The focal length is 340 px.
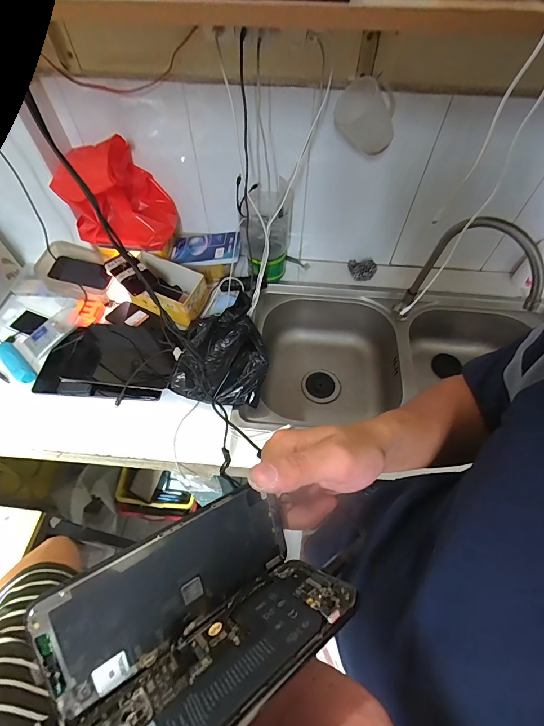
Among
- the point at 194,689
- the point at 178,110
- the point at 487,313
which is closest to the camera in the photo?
the point at 194,689

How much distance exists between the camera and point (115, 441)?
673mm

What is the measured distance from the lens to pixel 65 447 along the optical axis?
65.9 centimetres

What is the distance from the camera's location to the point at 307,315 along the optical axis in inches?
36.32

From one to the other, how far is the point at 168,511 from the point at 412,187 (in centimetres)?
116.4

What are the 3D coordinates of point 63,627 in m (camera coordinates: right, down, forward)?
(-0.134, 0.169, 0.216)

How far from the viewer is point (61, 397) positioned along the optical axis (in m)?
0.726

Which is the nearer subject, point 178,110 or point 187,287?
point 178,110

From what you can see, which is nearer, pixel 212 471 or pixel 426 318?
pixel 212 471

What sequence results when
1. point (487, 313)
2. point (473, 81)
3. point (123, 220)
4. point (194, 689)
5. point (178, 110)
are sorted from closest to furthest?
1. point (194, 689)
2. point (473, 81)
3. point (178, 110)
4. point (123, 220)
5. point (487, 313)

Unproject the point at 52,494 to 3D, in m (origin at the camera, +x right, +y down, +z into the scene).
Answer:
(-0.794, 0.476, 1.222)

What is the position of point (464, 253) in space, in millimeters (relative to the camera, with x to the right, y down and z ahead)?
(466, -266, 819)

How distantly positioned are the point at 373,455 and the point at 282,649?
0.128 m

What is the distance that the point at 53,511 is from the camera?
1.223 m

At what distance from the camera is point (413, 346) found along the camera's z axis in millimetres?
934

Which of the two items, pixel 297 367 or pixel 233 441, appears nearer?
pixel 233 441

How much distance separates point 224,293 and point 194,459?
404mm

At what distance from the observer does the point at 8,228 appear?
0.776m

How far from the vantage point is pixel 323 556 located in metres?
0.474

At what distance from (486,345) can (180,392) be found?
0.794m

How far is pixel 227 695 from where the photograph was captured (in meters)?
0.151

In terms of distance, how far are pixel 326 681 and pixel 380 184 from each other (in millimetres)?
984

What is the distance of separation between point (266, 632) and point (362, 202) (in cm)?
106.0
